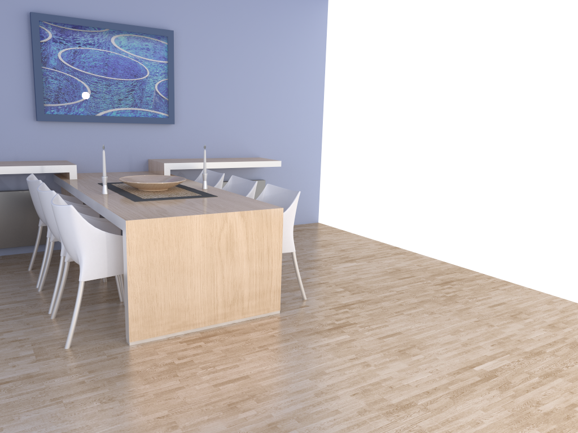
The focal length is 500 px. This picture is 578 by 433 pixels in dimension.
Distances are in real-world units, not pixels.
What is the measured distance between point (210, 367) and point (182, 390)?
250mm

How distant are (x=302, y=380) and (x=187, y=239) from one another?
1.03 m

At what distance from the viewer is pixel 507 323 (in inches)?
130

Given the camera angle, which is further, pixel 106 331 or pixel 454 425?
pixel 106 331

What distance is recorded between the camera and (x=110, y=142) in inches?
189

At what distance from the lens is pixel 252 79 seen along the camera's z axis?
552 centimetres

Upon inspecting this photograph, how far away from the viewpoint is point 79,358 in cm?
264

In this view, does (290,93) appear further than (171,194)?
Yes

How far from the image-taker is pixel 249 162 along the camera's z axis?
5.16 m

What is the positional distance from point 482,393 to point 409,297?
1.33 metres

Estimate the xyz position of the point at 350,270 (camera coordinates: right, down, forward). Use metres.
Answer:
(0.54, 0.47, 4.38)

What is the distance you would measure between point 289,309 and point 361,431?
1.39 metres

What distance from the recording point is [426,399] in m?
2.36

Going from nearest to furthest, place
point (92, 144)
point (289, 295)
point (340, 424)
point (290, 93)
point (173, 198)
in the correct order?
point (340, 424) → point (173, 198) → point (289, 295) → point (92, 144) → point (290, 93)

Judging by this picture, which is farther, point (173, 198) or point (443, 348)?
point (173, 198)

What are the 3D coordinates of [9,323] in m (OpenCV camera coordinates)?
(-1.70, 0.65, 3.05)

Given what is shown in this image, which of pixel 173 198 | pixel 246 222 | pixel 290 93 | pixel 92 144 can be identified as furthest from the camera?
pixel 290 93

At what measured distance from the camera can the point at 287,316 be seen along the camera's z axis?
10.9ft

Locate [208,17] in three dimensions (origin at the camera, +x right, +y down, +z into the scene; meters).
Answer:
(-0.83, -2.04, 5.12)

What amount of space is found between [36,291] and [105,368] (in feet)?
4.62

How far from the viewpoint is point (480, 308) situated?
3.57 meters

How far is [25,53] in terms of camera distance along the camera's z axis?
14.1 ft

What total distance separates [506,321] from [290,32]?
3906 mm
